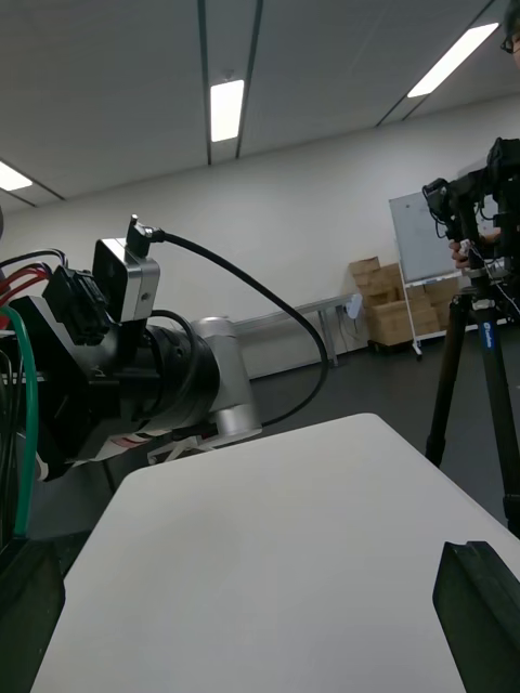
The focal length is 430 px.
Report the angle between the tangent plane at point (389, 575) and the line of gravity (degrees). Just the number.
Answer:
90
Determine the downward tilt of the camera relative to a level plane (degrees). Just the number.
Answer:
7
